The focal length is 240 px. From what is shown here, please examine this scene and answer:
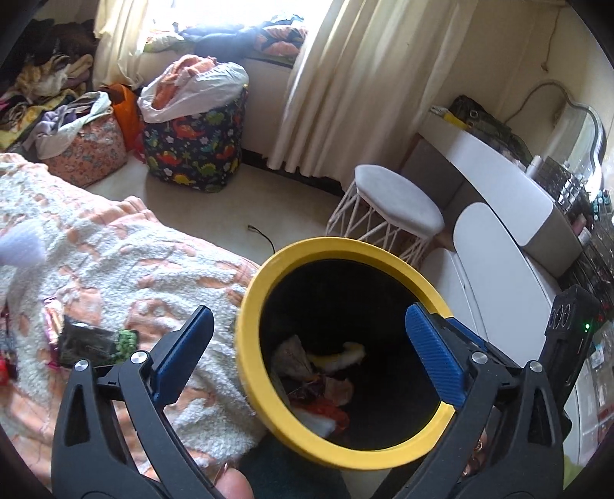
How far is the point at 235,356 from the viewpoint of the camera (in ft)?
0.53

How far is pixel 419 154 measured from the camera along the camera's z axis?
1.08 metres

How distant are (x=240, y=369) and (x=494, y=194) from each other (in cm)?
67.5

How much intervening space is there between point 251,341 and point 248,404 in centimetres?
5.9

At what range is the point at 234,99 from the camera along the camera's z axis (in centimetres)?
80.6

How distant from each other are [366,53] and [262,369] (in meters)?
1.16

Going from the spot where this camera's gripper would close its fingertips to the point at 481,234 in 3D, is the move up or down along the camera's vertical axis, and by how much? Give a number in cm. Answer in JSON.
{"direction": "up", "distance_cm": 6.3}

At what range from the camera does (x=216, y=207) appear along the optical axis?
3.334ft

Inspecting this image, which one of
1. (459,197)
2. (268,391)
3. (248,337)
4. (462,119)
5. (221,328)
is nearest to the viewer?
(268,391)

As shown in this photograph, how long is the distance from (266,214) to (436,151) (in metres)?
0.96

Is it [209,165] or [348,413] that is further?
[209,165]

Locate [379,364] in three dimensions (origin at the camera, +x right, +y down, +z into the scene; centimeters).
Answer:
(11.8, 19.2, 33.5)

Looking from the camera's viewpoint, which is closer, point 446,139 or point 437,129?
point 446,139

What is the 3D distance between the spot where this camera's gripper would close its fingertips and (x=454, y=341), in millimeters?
82

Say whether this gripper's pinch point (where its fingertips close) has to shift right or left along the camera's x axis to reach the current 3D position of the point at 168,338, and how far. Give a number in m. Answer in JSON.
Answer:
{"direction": "left", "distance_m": 0.054}

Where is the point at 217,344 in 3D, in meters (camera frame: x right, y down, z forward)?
(-0.076, 0.084, 0.178)

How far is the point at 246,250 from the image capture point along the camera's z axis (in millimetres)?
918

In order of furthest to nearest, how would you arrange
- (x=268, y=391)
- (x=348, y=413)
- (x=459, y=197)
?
(x=459, y=197)
(x=348, y=413)
(x=268, y=391)

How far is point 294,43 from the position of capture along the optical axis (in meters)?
0.86

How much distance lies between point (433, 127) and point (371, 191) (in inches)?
24.01

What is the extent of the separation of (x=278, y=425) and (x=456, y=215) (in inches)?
53.86

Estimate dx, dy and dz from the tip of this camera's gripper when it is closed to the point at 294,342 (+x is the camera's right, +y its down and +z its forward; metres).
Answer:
(-0.020, 0.127, 0.241)

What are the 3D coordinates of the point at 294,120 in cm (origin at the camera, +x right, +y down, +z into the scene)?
(-5.4, -57.9, 99.0)

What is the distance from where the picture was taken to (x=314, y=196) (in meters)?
1.31

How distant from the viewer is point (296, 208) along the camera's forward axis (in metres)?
1.19

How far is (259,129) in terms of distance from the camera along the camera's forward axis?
1.14 metres

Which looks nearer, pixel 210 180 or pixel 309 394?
pixel 309 394
